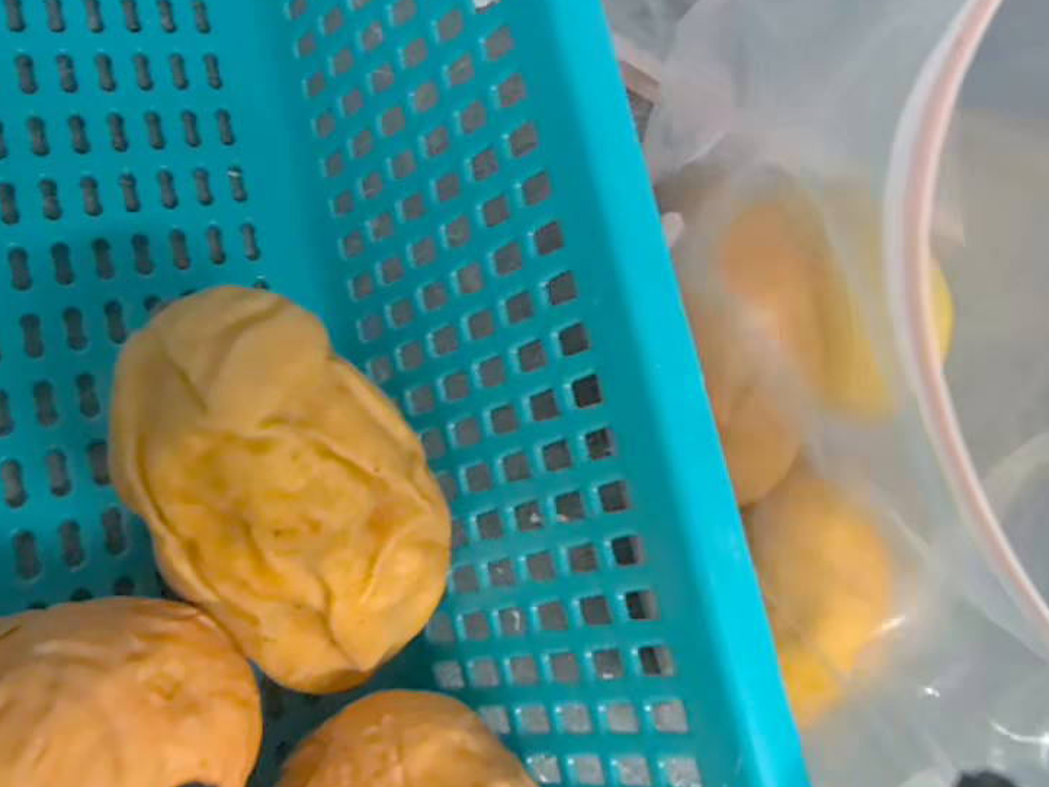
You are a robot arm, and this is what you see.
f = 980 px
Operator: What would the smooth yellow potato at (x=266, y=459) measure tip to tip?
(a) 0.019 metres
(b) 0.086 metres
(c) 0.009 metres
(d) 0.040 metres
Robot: (b) 0.086 metres
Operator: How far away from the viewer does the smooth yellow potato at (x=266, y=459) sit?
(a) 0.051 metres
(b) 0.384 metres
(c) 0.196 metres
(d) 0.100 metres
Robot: (c) 0.196 metres
